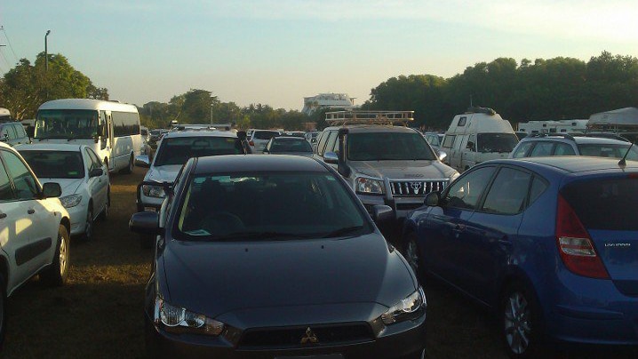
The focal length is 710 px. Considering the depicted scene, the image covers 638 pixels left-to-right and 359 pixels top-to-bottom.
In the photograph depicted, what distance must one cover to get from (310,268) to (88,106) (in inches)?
791

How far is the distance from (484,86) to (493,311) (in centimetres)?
7211

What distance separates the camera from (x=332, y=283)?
4.23 m

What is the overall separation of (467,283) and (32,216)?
409cm

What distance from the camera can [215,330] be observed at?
392cm

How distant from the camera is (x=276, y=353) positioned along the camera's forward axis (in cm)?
384

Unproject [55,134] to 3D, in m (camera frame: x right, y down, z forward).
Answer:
(-8.12, -1.38, 21.83)

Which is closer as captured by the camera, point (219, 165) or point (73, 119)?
point (219, 165)

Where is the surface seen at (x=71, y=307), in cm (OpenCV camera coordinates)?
(-242, 126, 693)

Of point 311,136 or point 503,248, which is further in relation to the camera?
point 311,136

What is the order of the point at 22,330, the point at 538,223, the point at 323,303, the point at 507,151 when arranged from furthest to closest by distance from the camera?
the point at 507,151 > the point at 22,330 > the point at 538,223 > the point at 323,303

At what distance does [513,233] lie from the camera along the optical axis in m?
5.49

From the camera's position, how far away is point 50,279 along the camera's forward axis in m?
7.59

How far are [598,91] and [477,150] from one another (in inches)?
1811

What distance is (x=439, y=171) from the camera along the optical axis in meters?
11.4

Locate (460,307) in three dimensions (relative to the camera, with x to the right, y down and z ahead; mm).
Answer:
(1401, 1260, 7000)

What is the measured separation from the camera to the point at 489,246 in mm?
5852

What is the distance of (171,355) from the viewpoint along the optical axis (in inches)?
156

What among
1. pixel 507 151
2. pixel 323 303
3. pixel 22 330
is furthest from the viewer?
pixel 507 151

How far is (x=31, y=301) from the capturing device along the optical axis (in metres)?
7.17

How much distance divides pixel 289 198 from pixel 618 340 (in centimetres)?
252

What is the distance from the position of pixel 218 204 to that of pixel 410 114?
14.4 meters
